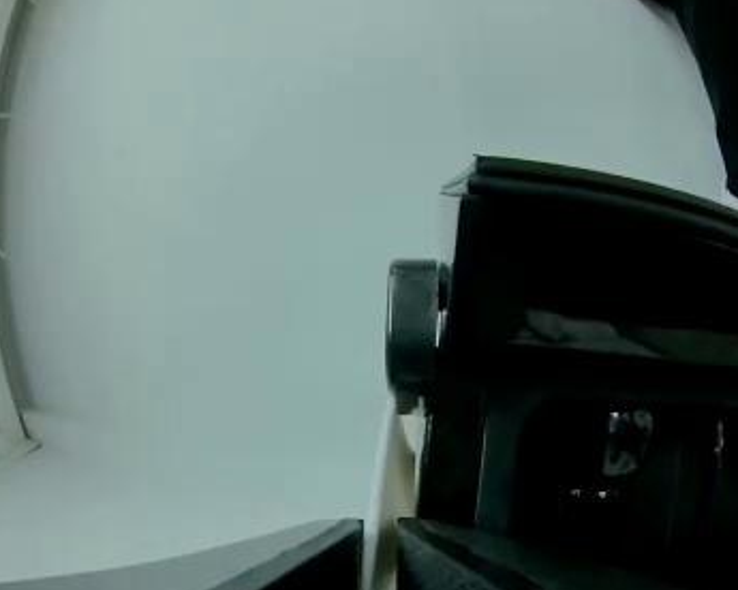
[request] How far away from the viewer does point [315, 334] sit? (Unit: centimeters) A rough figure will do.
[reply] 81 centimetres
[request] From point [561, 82], how far is point [206, 242]? (Unit: centimeters) A rough figure will do.
[reply] 95 centimetres
[request] For this image, determine the depth of point [347, 229]. (Unit: centimeters) A rough figure will do.
[reply] 77 centimetres
[request] Judging from the image, how far is point [315, 334] from point [259, 387]? (Unit: centimeters) A rough figure will do.
[reply] 23 centimetres
[request] For this image, determine the depth of point [259, 387]. (Unit: centimeters) A rough figure will do.
[reply] 84 centimetres
[request] Let me know the depth of point [561, 82]. (Unit: centimeters) A rough figure will do.
[reply] 65 centimetres
